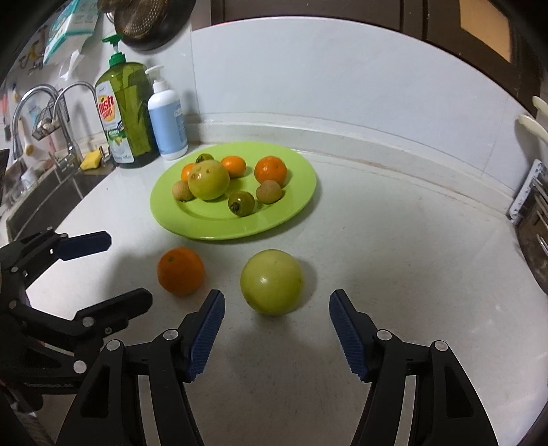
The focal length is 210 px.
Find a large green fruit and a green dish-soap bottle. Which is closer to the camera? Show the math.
Large green fruit: at (271, 281), depth ≈ 13.8 cm
Green dish-soap bottle: at (122, 90), depth ≈ 22.3 cm
Comparison: 13.8 < 22.3
Closer to the camera: large green fruit
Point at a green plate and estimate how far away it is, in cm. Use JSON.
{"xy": [197, 219], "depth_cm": 22.2}
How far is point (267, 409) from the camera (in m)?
0.111
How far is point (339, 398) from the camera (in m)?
0.114
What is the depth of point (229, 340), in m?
0.146
